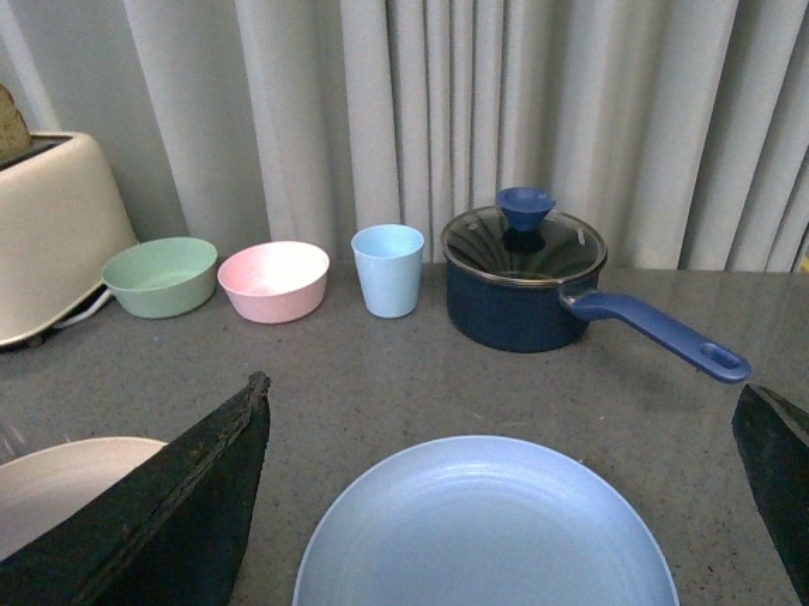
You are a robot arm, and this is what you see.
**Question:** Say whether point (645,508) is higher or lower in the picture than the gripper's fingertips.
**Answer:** lower

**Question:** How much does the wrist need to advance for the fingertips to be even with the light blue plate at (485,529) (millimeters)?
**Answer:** roughly 164mm

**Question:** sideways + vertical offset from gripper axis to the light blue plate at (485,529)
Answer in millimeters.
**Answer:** 14mm right, then 266mm down

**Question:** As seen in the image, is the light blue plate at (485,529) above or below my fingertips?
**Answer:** below

